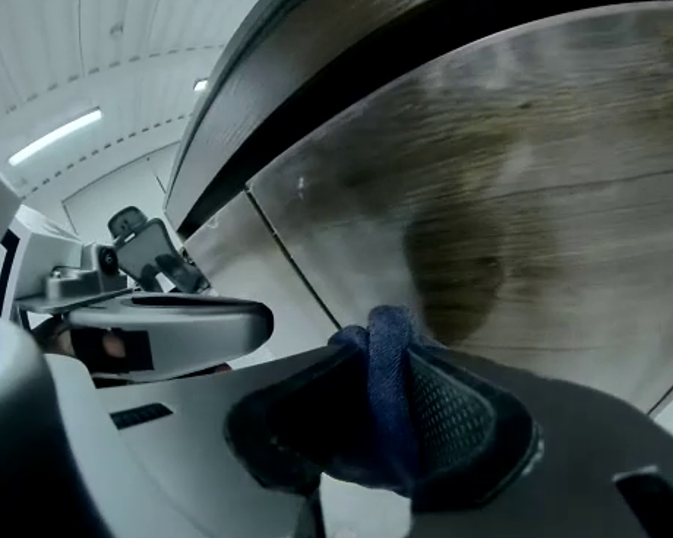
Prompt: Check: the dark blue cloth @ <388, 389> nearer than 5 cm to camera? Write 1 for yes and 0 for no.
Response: 0

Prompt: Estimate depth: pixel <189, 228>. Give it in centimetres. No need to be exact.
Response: 41 cm

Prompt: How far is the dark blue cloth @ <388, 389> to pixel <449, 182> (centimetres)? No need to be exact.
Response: 11 cm

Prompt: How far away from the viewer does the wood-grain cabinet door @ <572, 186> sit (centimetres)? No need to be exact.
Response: 6 cm

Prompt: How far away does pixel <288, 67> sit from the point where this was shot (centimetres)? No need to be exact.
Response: 10 cm

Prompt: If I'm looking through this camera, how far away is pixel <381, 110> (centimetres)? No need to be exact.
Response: 9 cm

